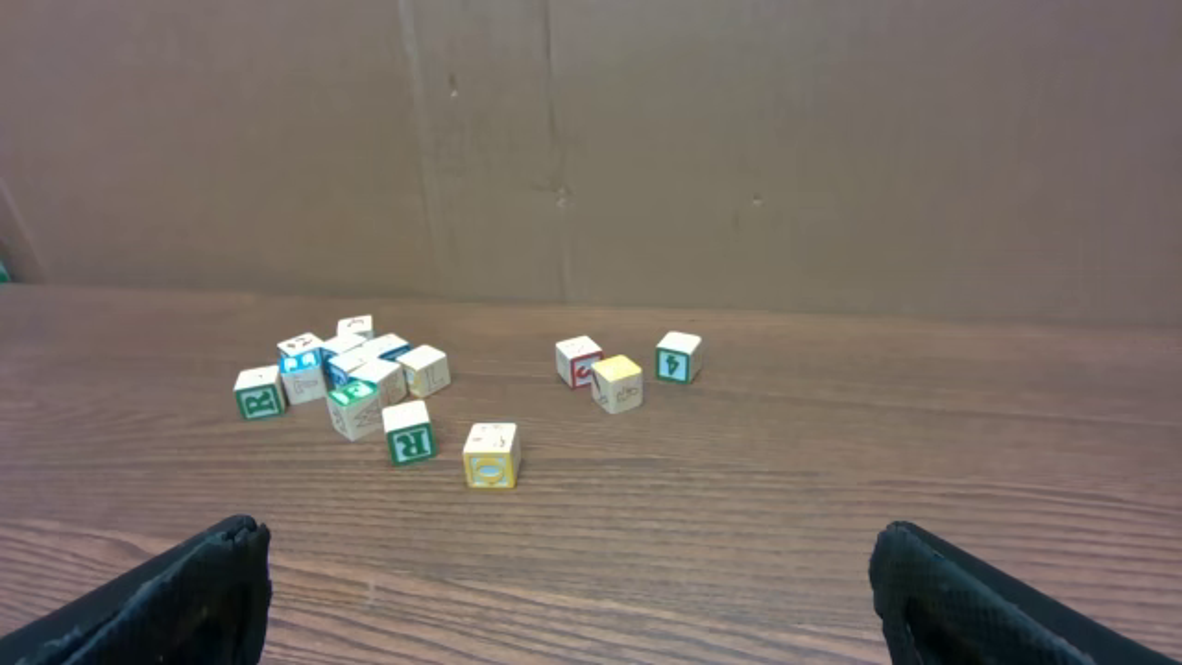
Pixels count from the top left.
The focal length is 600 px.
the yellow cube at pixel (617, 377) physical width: 3.7 cm
